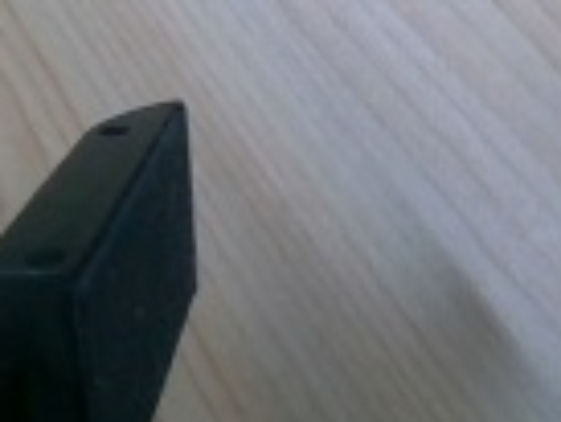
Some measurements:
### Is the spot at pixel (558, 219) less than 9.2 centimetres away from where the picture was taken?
no

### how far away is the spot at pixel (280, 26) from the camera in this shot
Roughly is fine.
roughly 0.14 metres

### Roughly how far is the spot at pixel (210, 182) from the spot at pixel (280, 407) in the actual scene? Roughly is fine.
roughly 0.03 metres

